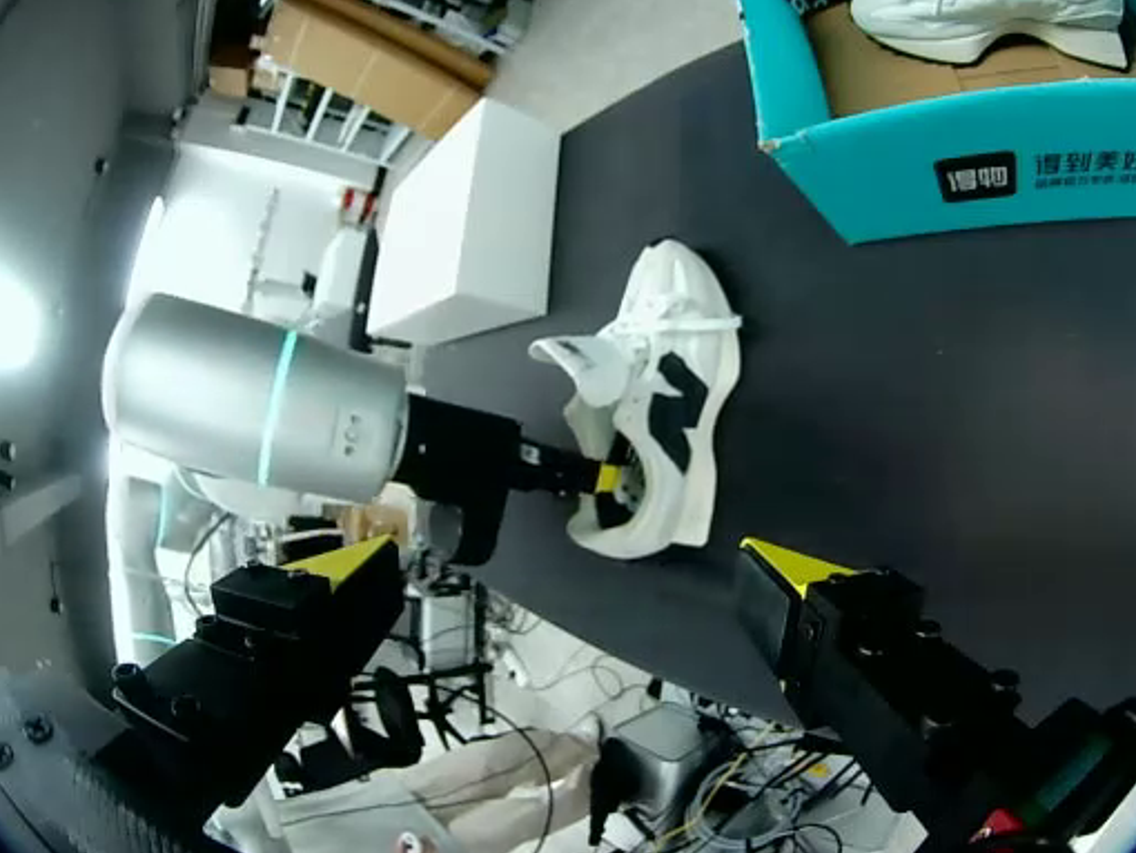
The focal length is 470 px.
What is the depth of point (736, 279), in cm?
41.3
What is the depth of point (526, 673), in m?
1.725
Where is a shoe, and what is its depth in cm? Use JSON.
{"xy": [653, 379], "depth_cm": 37.1}
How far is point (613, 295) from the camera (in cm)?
53.9
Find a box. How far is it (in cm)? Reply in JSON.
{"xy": [317, 43], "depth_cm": 232.1}
